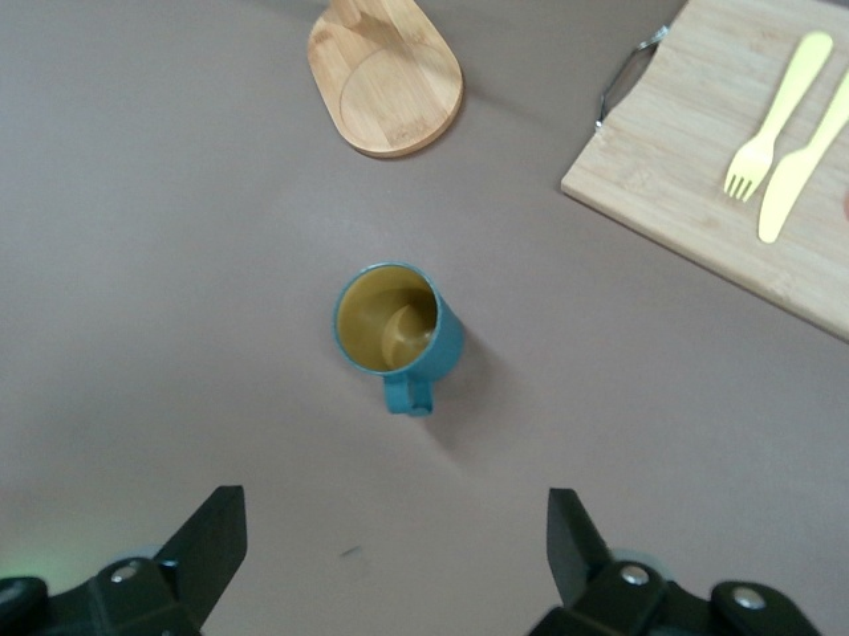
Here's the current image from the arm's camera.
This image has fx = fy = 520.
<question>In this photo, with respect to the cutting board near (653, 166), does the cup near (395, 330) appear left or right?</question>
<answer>left</answer>
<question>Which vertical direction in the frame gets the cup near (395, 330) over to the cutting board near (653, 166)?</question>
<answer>up</answer>
